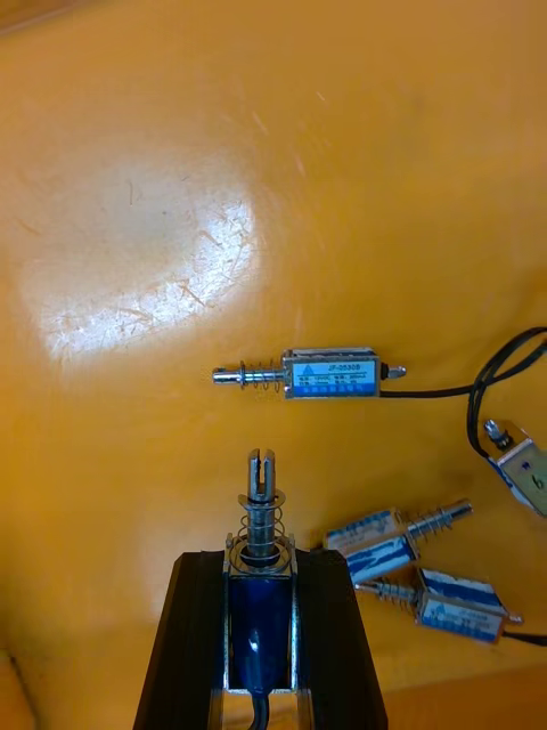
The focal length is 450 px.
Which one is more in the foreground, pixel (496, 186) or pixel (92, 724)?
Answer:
Pixel (496, 186).
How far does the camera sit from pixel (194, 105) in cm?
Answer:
14.1 cm.
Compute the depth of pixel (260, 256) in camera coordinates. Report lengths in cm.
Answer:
14.9 cm.
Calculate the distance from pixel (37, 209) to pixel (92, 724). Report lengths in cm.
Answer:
21.3 cm.
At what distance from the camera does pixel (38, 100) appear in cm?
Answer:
14.3 cm.
